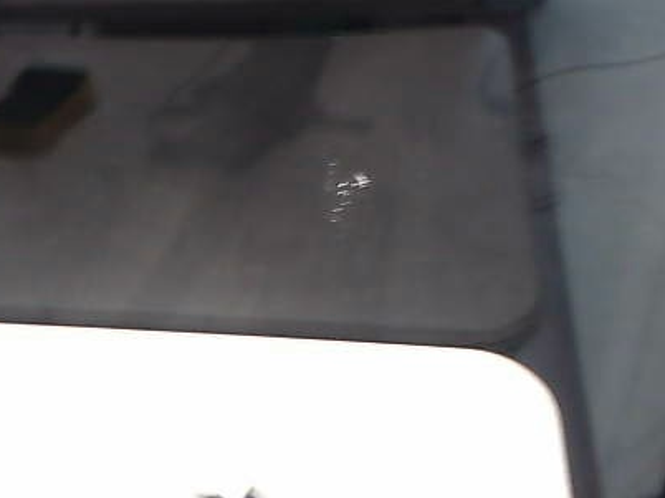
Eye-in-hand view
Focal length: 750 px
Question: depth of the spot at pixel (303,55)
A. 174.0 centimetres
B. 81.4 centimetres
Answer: B

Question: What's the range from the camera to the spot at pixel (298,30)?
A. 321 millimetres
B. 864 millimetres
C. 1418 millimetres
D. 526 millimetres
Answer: B

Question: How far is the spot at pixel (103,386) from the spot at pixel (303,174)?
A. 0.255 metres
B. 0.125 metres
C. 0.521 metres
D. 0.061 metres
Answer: A

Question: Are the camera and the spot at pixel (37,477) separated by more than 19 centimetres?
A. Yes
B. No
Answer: A

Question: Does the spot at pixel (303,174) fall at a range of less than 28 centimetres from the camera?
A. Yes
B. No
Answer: B

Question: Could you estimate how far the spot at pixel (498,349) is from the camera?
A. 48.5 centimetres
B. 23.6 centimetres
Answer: A

